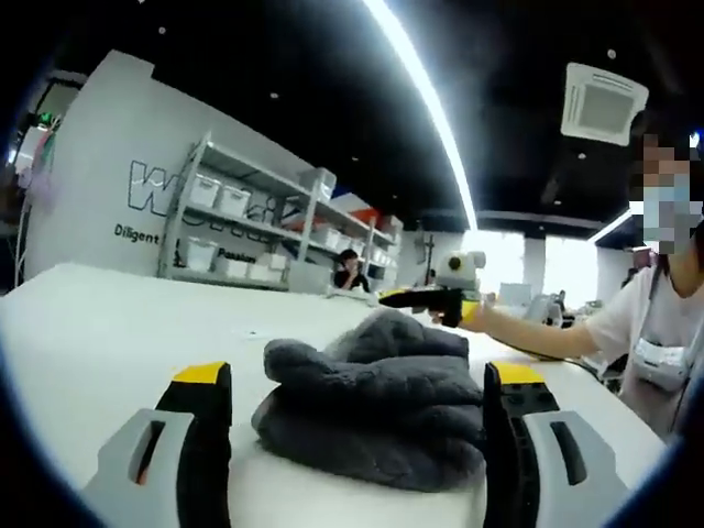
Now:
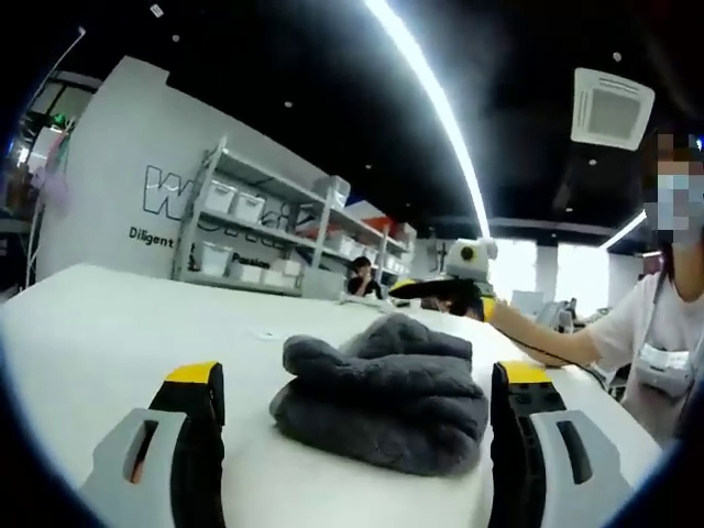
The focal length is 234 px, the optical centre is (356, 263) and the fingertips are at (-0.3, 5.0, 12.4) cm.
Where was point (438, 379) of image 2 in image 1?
[440, 386]
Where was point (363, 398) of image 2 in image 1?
[356, 411]
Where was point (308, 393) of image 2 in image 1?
[293, 405]
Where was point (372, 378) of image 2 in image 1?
[365, 388]
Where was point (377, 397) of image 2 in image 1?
[373, 409]
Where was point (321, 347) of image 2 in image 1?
[307, 352]
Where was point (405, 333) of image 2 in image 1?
[398, 332]
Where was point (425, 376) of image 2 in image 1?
[425, 383]
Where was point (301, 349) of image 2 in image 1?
[285, 355]
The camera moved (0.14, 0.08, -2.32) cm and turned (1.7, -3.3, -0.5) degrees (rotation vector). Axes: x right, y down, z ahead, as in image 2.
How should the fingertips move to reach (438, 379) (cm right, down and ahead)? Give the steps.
In image 1: (440, 386)
Lens distortion: too large to triangulate
Depth ≈ 14.1 cm
Right of the camera ≈ 5.7 cm
Down from the camera ≈ 8.1 cm
From the fingertips = (right, down, depth) - fingertips = (5.7, 8.1, 14.1) - (-0.3, 5.0, 12.4) = (6.0, 3.1, 1.7) cm
Is that point where the fingertips would close? no
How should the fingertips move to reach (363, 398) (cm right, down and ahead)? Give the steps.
In image 1: (356, 411)
Lens distortion: too large to triangulate
Depth ≈ 14.1 cm
Right of the camera ≈ 0.5 cm
Down from the camera ≈ 9.2 cm
From the fingertips = (right, down, depth) - fingertips = (0.5, 9.2, 14.1) - (-0.3, 5.0, 12.4) = (0.8, 4.2, 1.7) cm
Is that point where the fingertips would close? no
